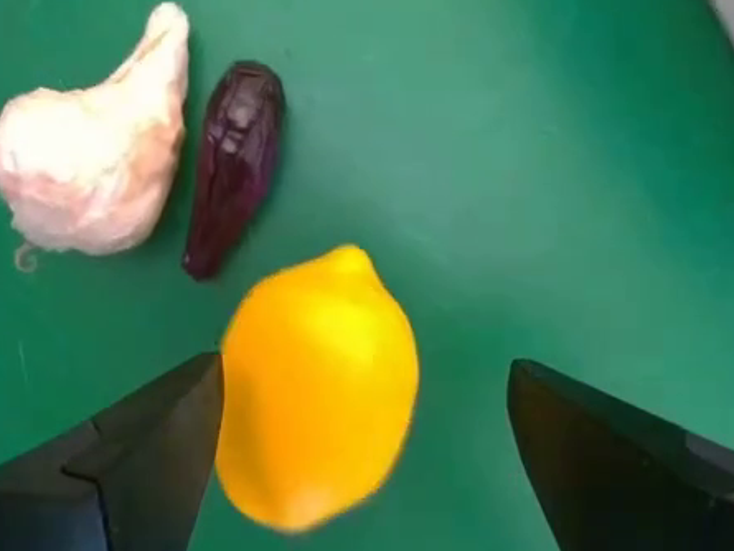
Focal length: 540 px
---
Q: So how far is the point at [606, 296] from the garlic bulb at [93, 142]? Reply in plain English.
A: Taking depth into account, the point at [606, 296] and the garlic bulb at [93, 142] are 14.0 cm apart.
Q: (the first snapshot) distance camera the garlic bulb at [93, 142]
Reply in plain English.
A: The distance between the camera and the garlic bulb at [93, 142] comes out to 11.6 cm.
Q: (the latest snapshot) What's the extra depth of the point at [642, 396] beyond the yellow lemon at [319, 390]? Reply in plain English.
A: The distance from the camera to the point at [642, 396] exceeds that to the yellow lemon at [319, 390] by 4.7 cm.
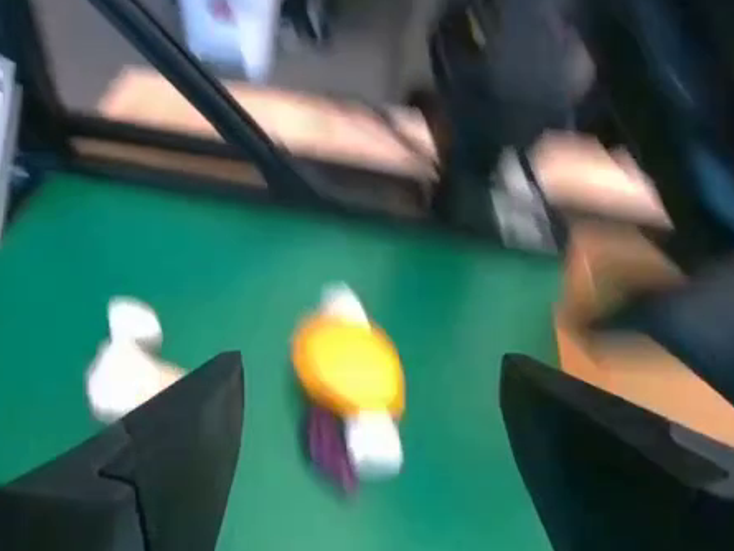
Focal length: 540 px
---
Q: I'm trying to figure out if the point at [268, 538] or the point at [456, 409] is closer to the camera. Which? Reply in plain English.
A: The point at [268, 538] and the point at [456, 409] differ in depth, and the closer of them is the point at [268, 538].
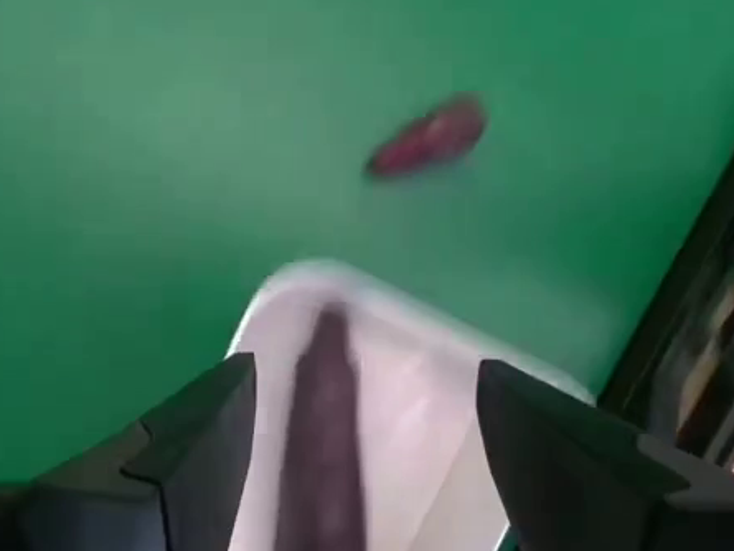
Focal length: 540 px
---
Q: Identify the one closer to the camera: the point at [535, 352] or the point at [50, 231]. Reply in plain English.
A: Between the point at [535, 352] and the point at [50, 231], the lens is nearest to the point at [50, 231].
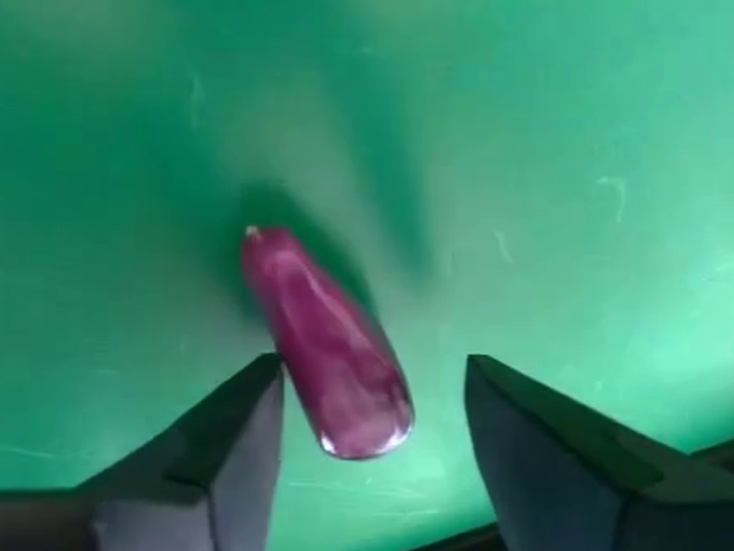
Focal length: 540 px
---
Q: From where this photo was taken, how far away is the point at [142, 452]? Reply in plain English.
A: Relative to the camera, the point at [142, 452] sits at a depth of 6.2 cm.
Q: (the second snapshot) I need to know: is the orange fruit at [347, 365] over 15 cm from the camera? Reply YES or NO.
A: YES
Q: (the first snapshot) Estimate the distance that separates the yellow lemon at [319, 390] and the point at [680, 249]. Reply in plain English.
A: The real-world distance between the yellow lemon at [319, 390] and the point at [680, 249] is approximately 11.2 cm.
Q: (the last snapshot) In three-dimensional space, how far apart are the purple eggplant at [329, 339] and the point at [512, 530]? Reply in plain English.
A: The vector from the purple eggplant at [329, 339] to the point at [512, 530] has a length of 4.3 cm.
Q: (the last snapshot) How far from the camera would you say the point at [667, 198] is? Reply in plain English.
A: The point at [667, 198] lies at roughly 11.3 cm from the camera.
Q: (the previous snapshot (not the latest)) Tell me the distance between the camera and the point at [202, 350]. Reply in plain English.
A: The camera sees the point at [202, 350] at a depth of 24.7 cm.
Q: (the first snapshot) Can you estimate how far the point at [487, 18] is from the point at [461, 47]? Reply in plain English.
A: The point at [487, 18] lies at a distance from the point at [461, 47] of about 1.0 cm.
